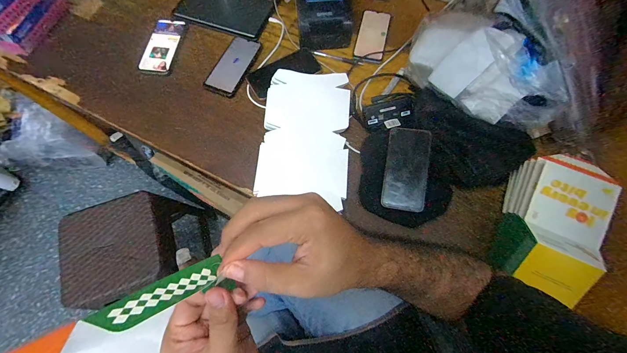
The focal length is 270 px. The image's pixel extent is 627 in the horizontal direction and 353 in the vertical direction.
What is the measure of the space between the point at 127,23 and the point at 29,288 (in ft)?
4.111

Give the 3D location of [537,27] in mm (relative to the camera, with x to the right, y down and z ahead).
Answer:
(413, -274, 504)

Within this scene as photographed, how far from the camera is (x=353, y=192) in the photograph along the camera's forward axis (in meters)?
0.558

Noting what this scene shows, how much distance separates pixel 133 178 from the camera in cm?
135.4

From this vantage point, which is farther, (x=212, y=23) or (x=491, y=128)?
(x=212, y=23)

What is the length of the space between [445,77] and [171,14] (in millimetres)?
684

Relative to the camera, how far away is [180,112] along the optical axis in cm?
62.5

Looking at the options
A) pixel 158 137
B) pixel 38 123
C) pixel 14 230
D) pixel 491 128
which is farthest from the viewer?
pixel 14 230

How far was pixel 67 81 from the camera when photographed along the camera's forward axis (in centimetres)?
64.5

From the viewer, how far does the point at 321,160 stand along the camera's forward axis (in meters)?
0.560

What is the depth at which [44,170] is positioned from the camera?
1.332 metres

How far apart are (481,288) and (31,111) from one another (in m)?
1.574

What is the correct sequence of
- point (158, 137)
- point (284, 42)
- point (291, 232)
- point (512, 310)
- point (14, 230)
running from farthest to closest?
point (14, 230), point (284, 42), point (158, 137), point (512, 310), point (291, 232)

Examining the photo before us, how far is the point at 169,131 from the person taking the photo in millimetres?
612

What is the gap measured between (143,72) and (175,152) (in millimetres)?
219

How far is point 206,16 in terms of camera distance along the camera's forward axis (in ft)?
2.417

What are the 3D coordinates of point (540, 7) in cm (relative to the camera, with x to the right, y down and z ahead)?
(39.8, -29.6, 47.9)

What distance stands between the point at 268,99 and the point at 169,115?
230 mm

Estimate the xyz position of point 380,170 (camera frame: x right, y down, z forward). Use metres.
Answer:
(0.134, -0.012, 0.546)

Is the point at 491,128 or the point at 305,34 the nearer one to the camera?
the point at 491,128

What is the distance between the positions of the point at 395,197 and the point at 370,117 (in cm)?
17.6

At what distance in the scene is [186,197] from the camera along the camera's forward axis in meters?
1.263

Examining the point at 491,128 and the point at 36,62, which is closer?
the point at 491,128
